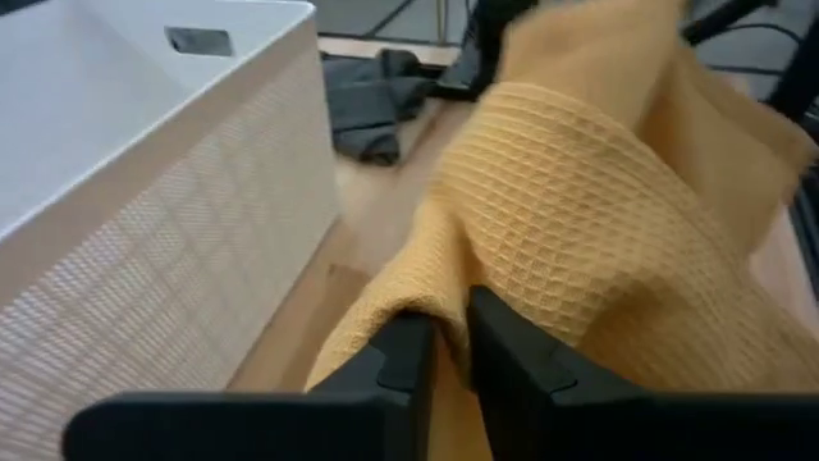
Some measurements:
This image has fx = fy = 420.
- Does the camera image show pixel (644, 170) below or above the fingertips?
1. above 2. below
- 1.
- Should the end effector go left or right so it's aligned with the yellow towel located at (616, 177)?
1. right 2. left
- 1.
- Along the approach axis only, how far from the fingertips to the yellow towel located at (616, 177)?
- 0.3 inches
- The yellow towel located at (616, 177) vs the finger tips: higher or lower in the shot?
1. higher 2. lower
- 1.
